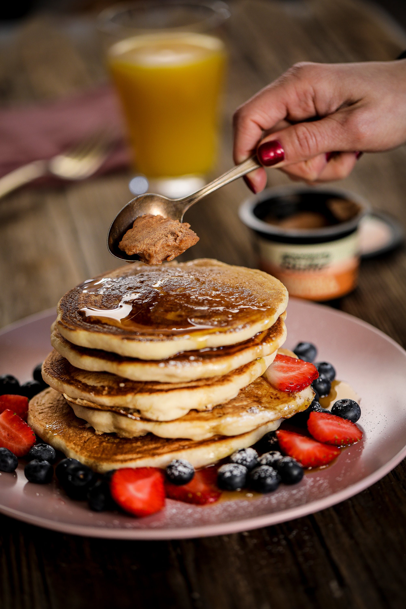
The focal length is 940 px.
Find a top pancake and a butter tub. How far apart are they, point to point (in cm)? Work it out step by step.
Top pancake: at (170, 307), depth ≈ 44.4 cm
Butter tub: at (307, 237), depth ≈ 57.8 cm
Difference in the image plane ≈ 9.1 cm
Depth difference = 57.8 - 44.4 = 13.4 cm
Distance = √(difference in the image plane² + depth difference²) = √(9.1² + 13.4²) = 16.2 cm
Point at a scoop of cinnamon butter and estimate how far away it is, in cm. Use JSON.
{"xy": [158, 239], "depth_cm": 46.2}
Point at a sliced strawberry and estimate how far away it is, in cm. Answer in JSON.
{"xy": [305, 449], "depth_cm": 42.2}
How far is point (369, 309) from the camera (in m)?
0.60
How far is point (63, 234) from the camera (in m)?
0.73
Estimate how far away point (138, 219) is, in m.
0.48
